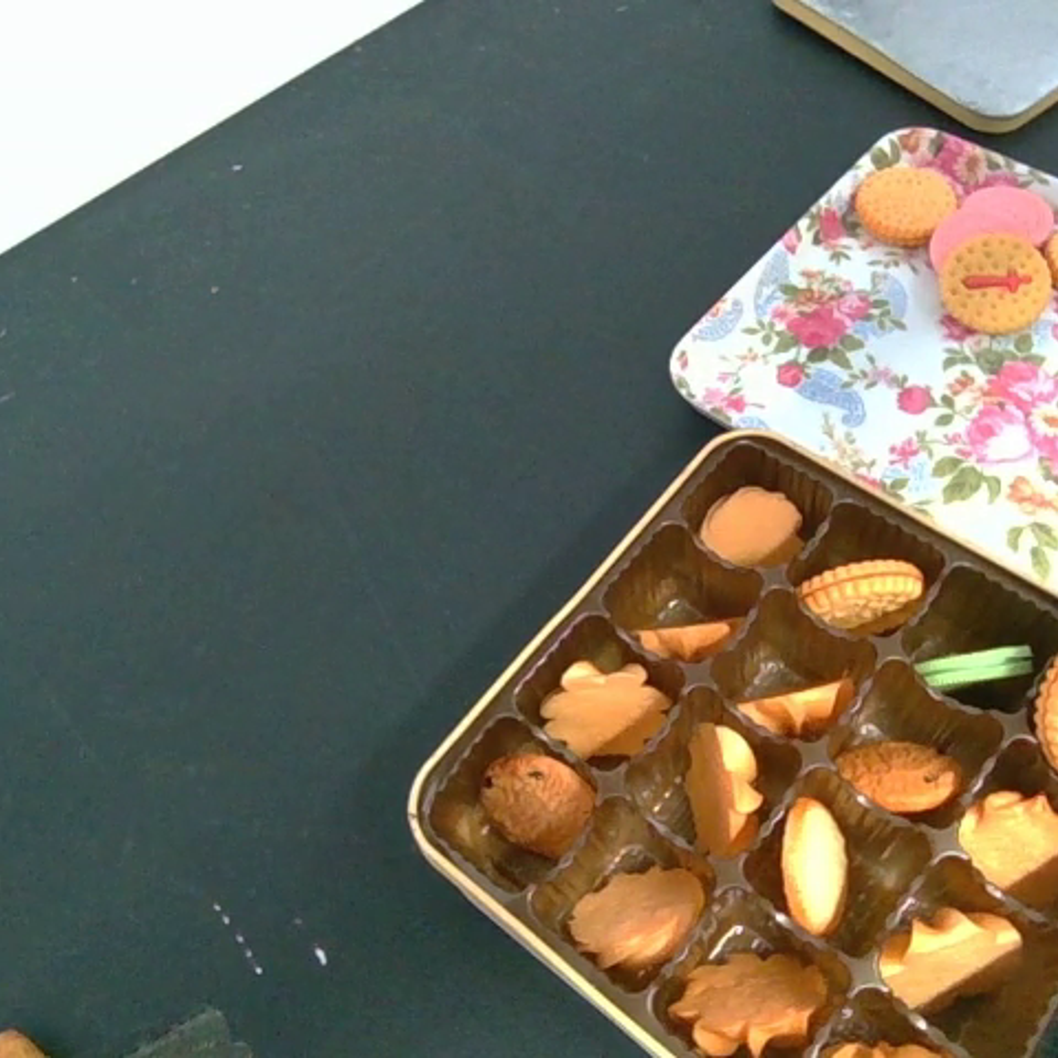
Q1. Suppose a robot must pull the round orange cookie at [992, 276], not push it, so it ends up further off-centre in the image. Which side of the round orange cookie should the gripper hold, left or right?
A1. right

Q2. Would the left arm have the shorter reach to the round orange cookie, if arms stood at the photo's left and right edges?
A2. no

